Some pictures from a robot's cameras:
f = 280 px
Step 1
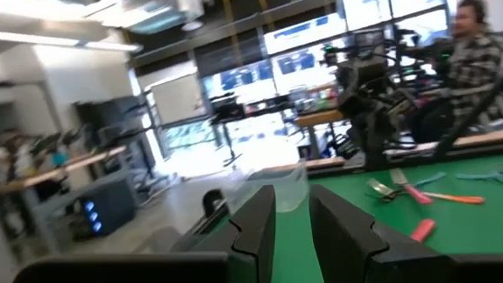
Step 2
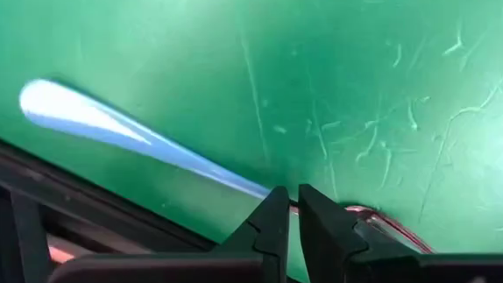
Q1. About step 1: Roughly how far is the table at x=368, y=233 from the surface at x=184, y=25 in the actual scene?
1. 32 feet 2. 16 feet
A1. 2

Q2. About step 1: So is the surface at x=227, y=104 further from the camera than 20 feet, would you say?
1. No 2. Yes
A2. 1

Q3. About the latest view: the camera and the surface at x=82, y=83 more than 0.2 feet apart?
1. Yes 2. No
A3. 1

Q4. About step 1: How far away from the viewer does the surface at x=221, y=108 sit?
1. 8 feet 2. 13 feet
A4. 2

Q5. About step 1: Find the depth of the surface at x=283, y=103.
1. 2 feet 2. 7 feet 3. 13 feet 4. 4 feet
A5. 3

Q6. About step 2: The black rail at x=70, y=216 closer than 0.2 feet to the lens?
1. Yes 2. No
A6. 2

